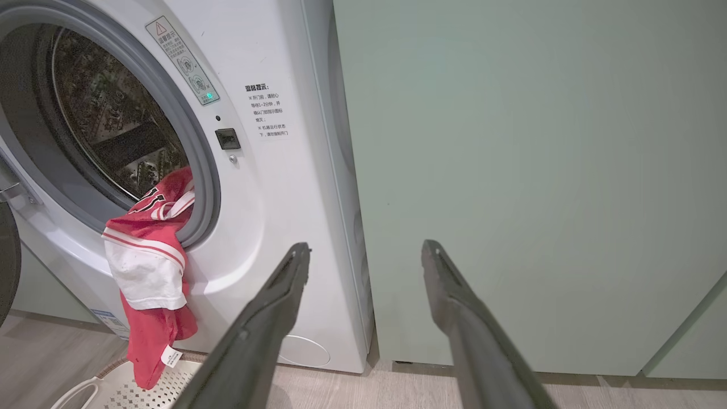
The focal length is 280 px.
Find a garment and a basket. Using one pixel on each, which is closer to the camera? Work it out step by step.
Garment: pixel (145, 251), depth ≈ 39.0 cm
Basket: pixel (117, 392), depth ≈ 45.9 cm
Depths: 39.0 < 45.9
Answer: garment
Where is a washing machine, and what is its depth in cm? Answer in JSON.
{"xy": [155, 86], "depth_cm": 27.3}
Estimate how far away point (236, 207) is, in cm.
35.3
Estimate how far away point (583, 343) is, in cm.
38.4
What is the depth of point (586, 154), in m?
0.239
